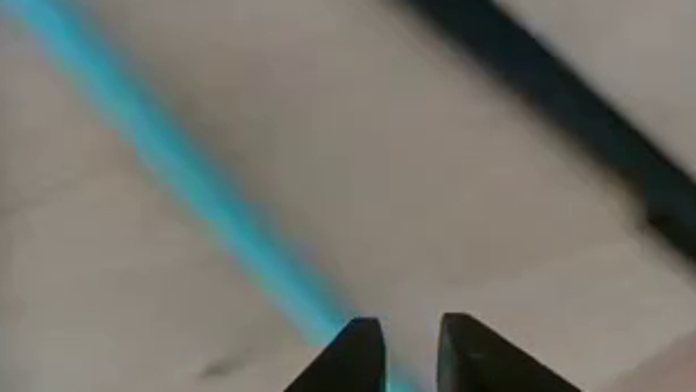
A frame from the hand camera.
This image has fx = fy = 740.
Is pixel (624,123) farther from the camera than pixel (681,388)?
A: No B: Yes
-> A
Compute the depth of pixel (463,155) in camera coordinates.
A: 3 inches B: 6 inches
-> B
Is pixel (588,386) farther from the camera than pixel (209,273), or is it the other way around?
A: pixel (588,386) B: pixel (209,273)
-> A
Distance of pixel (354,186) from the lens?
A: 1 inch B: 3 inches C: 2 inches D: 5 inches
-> D
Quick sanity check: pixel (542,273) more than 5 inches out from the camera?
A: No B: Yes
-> B
